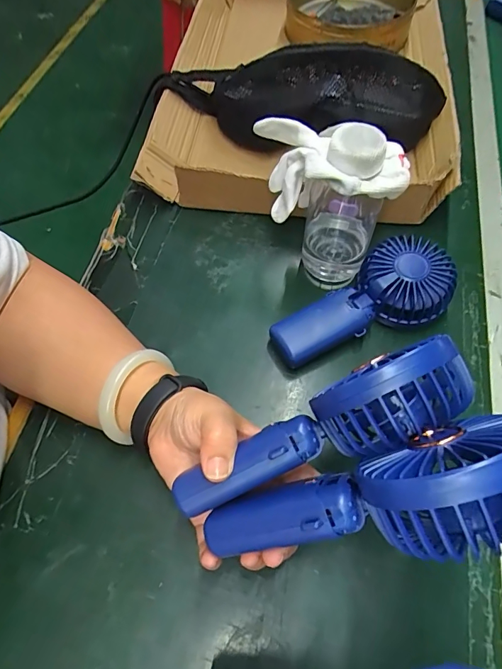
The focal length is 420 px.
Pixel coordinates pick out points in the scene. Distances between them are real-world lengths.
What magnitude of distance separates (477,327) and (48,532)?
1.355 feet

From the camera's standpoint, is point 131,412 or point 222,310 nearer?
point 131,412

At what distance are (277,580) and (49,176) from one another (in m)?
1.549

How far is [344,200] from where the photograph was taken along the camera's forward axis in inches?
15.94

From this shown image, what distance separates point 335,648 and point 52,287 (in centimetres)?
34.8

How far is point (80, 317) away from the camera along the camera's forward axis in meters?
0.343

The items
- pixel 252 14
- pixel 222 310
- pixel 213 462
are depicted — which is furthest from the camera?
pixel 252 14

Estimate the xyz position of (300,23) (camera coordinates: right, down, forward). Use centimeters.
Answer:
(6.9, -43.7, 58.8)

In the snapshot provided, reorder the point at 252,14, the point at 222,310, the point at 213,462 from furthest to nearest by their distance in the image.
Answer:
the point at 252,14 → the point at 222,310 → the point at 213,462

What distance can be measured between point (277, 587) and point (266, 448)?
0.132 meters

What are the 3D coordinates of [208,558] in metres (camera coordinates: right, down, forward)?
(-0.026, 0.134, 0.250)

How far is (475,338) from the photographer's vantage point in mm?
397

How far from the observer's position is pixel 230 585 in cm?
30.4

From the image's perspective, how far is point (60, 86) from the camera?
1.576 metres

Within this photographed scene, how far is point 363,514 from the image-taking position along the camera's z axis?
0.730 feet

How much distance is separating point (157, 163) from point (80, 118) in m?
1.293

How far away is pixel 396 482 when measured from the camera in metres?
0.183

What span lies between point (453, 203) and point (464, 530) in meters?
0.411

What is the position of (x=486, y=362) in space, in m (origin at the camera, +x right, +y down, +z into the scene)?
(0.219, 0.026, 0.392)

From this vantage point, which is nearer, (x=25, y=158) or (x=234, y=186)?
(x=234, y=186)

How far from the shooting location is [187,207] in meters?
0.481

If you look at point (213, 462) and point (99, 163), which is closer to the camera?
point (213, 462)

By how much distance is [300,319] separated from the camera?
14.86 inches
